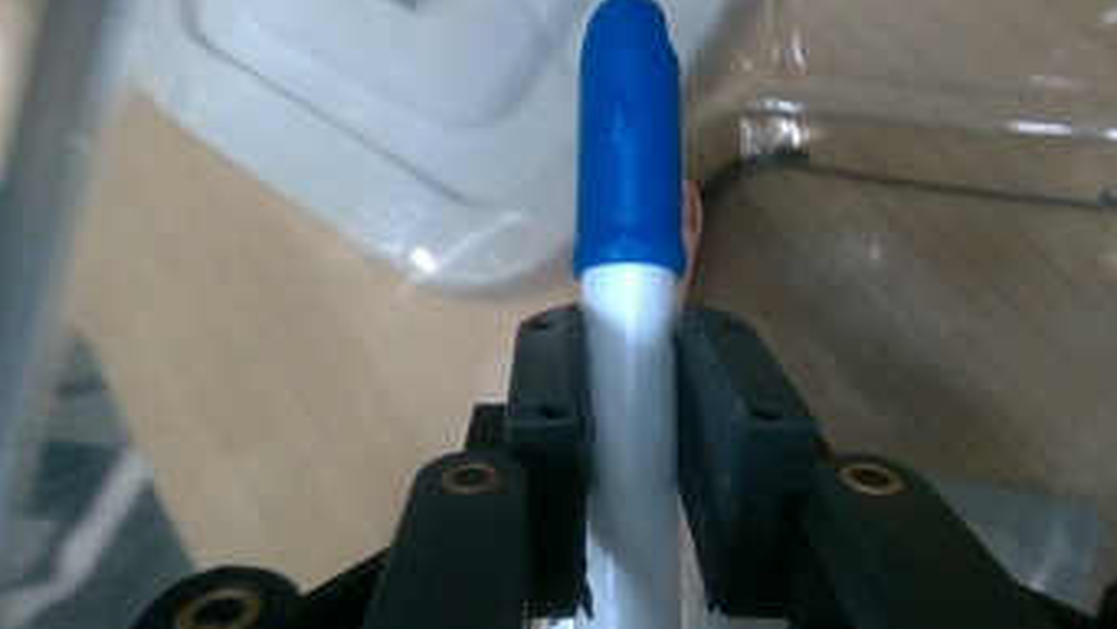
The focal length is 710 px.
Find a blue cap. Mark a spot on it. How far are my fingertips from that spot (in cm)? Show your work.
Where the fingertips would meet: pixel (614, 391), depth ≈ 11.2 cm
Blue cap: pixel (627, 129), depth ≈ 11.1 cm
Ahead = object depth - fingertip depth = 11.1 - 11.2 = -0.1 cm
Right of the fingertips ≈ 0.2 cm
Down from the fingertips ≈ -4.1 cm
Straight-line distance = √(ahead² + right² + down²) = √((-0.1)² + 0.2² + (-4.1)²) = 4.1 cm
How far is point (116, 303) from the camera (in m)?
0.218
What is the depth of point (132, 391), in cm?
21.3
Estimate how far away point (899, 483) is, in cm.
7.2
